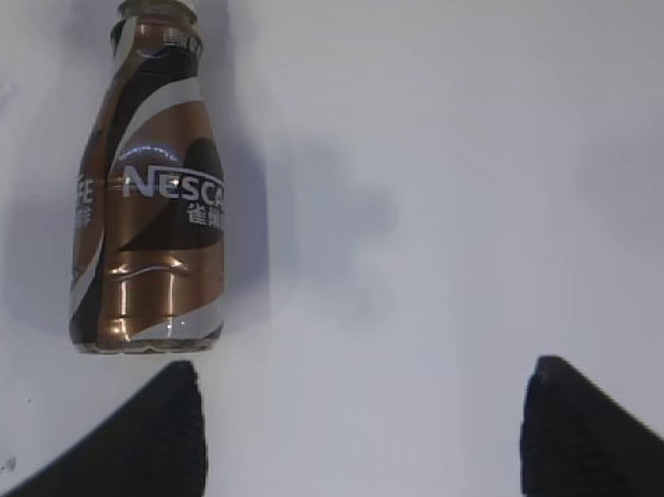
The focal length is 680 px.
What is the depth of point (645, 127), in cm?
34.6
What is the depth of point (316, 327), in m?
0.315
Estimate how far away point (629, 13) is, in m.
0.353
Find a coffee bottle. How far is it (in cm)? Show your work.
Position in the image: (148, 246)
Opposite edges: (83, 157), (218, 157)
Span in pixels = 218 - 83 = 135 px
True span ~ 5.2 cm
Distance = focal length * true span / span in pixels = 680 * 5.2 / 135 = 26.2 cm
